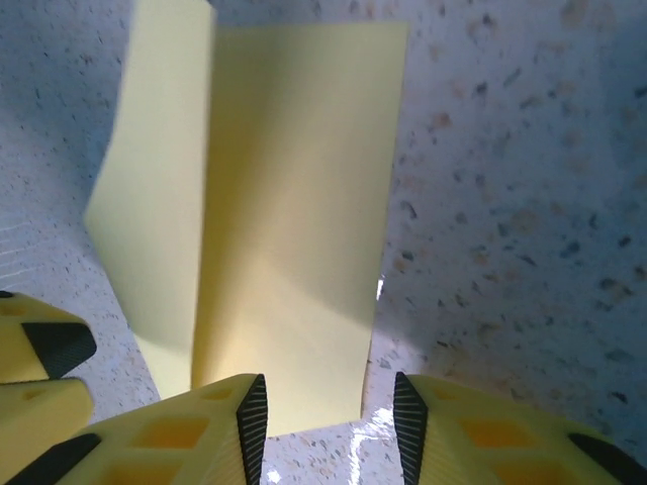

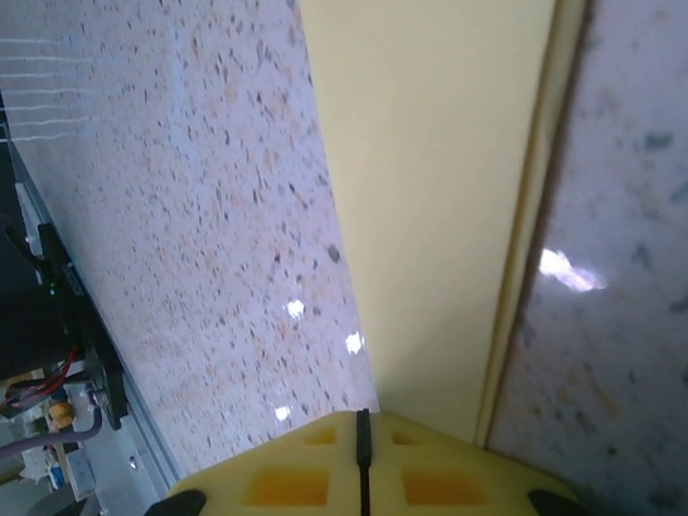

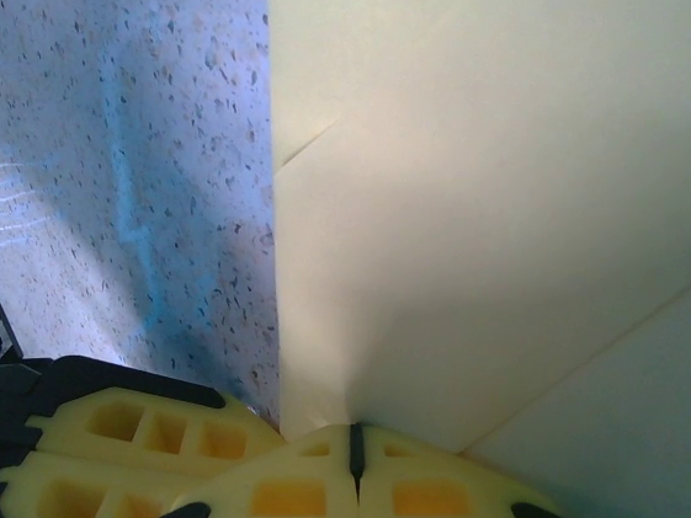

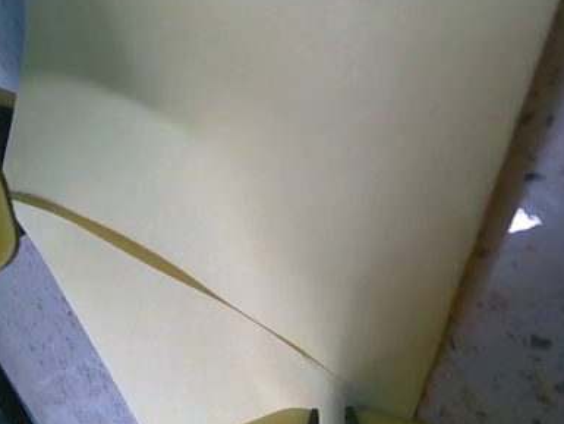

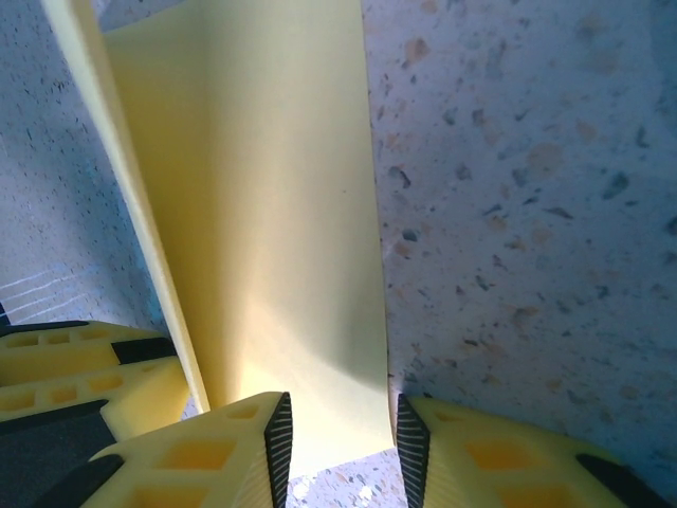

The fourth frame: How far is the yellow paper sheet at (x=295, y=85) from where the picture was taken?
About 7.9 centimetres from the camera.
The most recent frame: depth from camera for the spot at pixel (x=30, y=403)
The spot at pixel (x=30, y=403) sits about 12.1 centimetres away.
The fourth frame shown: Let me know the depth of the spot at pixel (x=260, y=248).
Around 9.4 centimetres.
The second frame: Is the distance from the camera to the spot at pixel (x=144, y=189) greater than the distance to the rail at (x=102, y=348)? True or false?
False
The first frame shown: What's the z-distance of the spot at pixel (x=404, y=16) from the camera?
It's 7.5 centimetres away.
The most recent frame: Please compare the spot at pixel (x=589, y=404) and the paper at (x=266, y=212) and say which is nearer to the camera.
Should be the spot at pixel (x=589, y=404).
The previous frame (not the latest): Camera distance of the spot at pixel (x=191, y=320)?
Its depth is about 12.0 centimetres.
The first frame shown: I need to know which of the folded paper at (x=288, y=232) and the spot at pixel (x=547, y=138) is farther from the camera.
The folded paper at (x=288, y=232).
